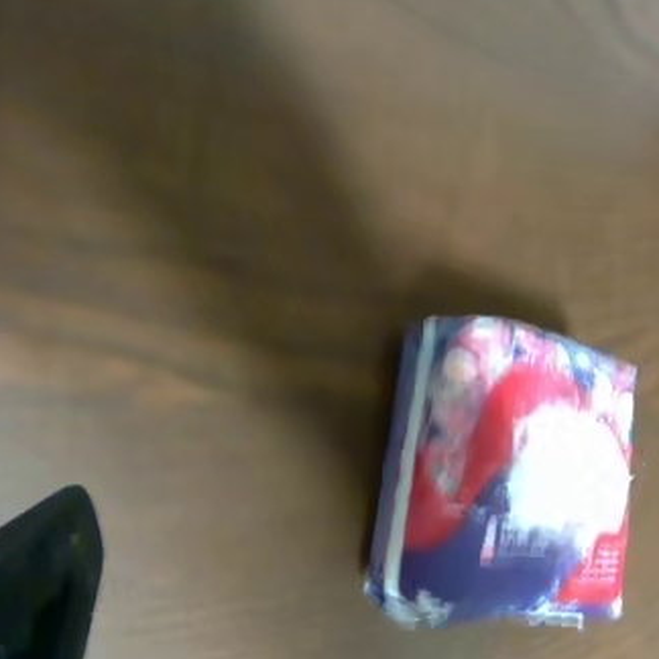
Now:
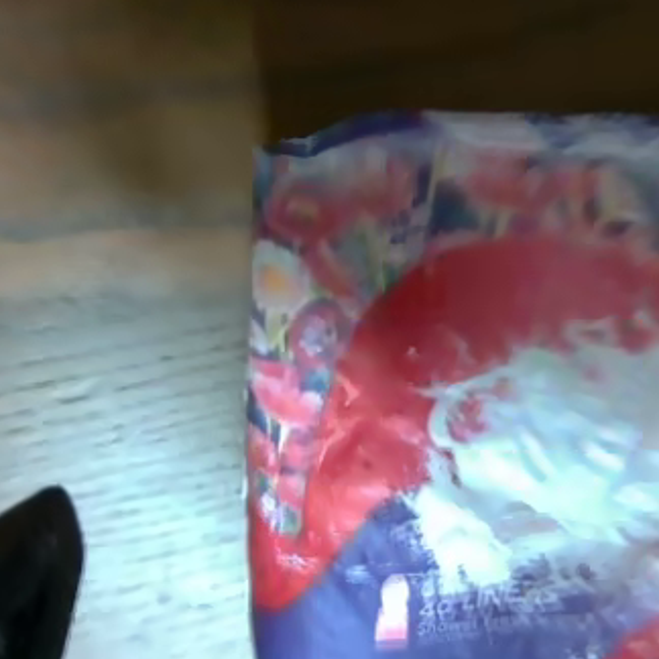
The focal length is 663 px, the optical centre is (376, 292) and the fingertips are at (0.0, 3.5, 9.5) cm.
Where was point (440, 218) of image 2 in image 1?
[517, 350]
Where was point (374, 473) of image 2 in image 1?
[493, 459]
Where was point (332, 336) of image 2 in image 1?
[481, 392]
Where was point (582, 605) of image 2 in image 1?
[552, 552]
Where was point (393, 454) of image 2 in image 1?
[500, 450]
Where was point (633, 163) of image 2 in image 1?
[565, 344]
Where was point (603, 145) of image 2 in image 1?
[555, 336]
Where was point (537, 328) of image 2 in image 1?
[546, 401]
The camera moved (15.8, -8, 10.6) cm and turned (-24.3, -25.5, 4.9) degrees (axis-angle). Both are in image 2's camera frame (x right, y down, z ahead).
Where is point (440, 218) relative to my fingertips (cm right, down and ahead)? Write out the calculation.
In image 1: (517, 350)
Lens distortion: small
Without the rotation = (517, 350) rotated by (24.3, 25.5, -4.9) degrees = (906, 0)
Disparity in x = 906 - 440 = 466 px
Pixels from centre = 906 - 376 = 530 px
Depth = (focal length × move right - pixels from centre × move ahead) / disparity = (663 × 15.8 - 530 × 10.6) / 466 = (10475.4 - 5618) / 466 = 4857.4 / 466 = 10.4 cm
Right of the camera = (x - centre x) × depth / focal length = (440 - 376) × 10.4 / 663 = 1.0 cm
Down from the camera = (y - centre y) × depth / focal length = (218 - 292) × 10.4 / 663 = -1.2 cm
From the fingertips = (right, down, depth) - fingertips = (1.0, -1.2, 10.4) - (0.0, 3.5, 9.5) = (1.0, -4.7, 0.9) cm
Is that point where the fingertips would close? no
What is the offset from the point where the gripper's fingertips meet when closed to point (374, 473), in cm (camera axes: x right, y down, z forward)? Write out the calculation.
In image 1: (493, 459)
Lens distortion: small
Without the rotation = (493, 459) rotated by (24.3, 25.5, -4.9) degrees = (853, 145)
Disparity in x = 853 - 374 = 479 px
Pixels from centre = 853 - 376 = 477 px
Depth = (focal length × move right - pixels from centre × move ahead) / disparity = (663 × 15.8 - 477 × 10.6) / 479 = (10475.4 - 5056.2) / 479 = 5419.2 / 479 = 11.3 cm
Right of the camera = (x - centre x) × depth / focal length = (374 - 376) × 11.3 / 663 = 0.0 cm
Down from the camera = (y - centre y) × depth / focal length = (473 - 292) × 11.3 / 663 = 3.1 cm
From the fingertips = (right, down, depth) - fingertips = (0.0, 3.1, 11.3) - (0.0, 3.5, 9.5) = (0.0, -0.4, 1.8) cm
Is that point where the fingertips would close? no
